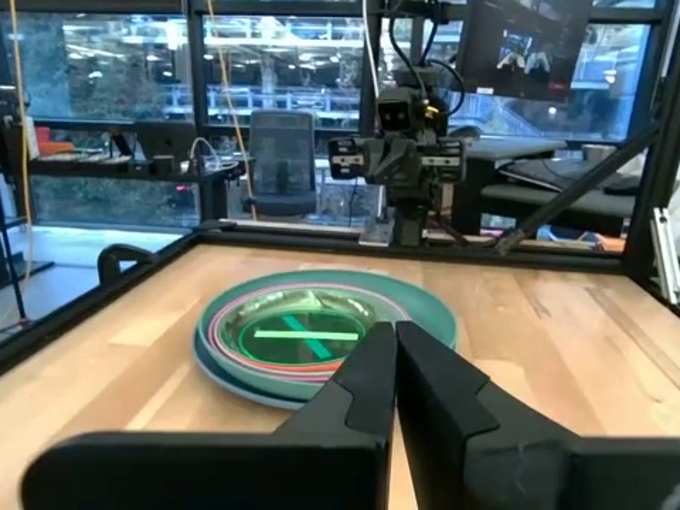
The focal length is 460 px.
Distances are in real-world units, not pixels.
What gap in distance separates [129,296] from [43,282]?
2.370 m

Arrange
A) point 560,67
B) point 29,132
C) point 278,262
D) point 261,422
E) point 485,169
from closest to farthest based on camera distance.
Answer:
point 261,422, point 278,262, point 485,169, point 560,67, point 29,132

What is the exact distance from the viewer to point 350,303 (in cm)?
50.1

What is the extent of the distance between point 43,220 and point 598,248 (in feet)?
12.351

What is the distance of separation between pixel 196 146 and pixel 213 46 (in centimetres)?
146.6

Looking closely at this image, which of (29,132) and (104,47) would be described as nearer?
(29,132)

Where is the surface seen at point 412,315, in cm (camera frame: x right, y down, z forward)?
(8.0, 6.6, 50.1)

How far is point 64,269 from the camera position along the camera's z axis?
106.02 inches

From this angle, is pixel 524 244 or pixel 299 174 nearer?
pixel 524 244

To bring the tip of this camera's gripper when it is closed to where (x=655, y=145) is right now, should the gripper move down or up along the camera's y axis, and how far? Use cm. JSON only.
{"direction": "up", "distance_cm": 17.6}

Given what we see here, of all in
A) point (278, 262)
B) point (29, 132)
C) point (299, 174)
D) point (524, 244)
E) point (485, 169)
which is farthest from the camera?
point (299, 174)

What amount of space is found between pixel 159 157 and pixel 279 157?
1105mm

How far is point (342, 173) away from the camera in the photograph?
2.073 ft

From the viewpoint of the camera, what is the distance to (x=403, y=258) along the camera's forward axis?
740 millimetres

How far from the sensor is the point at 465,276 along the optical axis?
0.674 meters

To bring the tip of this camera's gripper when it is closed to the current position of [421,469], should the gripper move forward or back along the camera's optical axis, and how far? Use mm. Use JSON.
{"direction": "back", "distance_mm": 30}

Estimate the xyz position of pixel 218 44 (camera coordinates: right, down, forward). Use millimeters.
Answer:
(-826, -1436, 3145)

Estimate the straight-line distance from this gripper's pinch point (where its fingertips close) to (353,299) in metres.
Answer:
0.398

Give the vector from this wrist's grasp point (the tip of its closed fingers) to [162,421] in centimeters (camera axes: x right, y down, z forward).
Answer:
(-15.0, 10.9, 24.7)

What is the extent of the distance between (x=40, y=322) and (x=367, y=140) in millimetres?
419

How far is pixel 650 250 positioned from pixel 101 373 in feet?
2.399

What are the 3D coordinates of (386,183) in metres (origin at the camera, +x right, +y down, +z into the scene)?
(0.055, -0.086, 0.550)

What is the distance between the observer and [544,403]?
1.284 feet

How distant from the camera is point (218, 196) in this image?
2.251 metres

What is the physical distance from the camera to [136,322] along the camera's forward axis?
50.6 centimetres

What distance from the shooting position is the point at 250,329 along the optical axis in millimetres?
450
